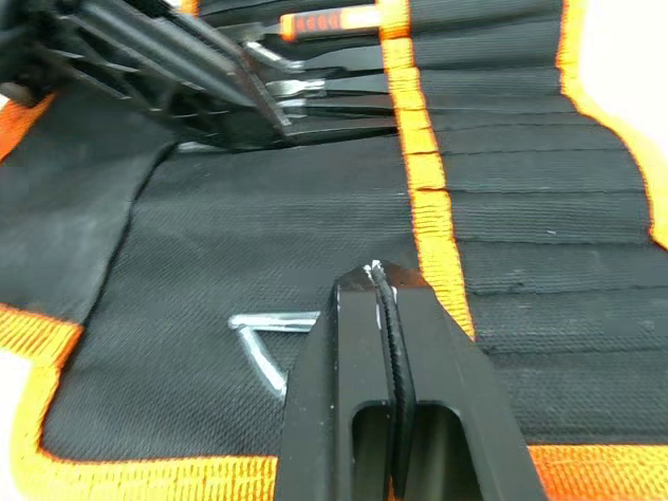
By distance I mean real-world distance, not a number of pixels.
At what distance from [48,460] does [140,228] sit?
0.214 feet

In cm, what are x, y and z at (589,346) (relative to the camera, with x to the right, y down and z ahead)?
(5.7, 2.1, 9.2)

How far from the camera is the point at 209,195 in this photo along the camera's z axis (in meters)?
0.13

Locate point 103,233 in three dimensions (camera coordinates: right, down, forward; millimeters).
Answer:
(-71, -5, 126)

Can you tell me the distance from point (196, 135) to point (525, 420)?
12.7 centimetres

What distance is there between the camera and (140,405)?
3.67 inches

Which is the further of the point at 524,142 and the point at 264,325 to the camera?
the point at 524,142

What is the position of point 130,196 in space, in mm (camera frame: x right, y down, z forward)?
(-66, -18, 134)

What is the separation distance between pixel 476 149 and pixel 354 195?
43 millimetres

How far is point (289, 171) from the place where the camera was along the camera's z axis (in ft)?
0.44

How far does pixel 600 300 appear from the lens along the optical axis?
0.10 metres

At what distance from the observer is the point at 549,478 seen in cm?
7.6

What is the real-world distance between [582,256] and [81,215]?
5.78 inches

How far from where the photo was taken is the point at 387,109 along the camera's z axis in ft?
0.48

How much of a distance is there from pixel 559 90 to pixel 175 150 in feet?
0.47

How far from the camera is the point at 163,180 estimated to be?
0.14 meters

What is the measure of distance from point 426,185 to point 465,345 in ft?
0.21

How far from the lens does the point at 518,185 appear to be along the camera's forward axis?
118mm

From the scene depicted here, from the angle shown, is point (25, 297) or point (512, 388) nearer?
point (512, 388)

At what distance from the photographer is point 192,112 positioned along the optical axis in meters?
0.13

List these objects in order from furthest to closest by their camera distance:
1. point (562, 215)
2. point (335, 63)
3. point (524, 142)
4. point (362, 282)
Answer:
point (335, 63), point (524, 142), point (562, 215), point (362, 282)

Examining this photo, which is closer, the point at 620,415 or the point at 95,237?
the point at 620,415

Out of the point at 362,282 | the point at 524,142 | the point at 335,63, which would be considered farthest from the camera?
the point at 335,63
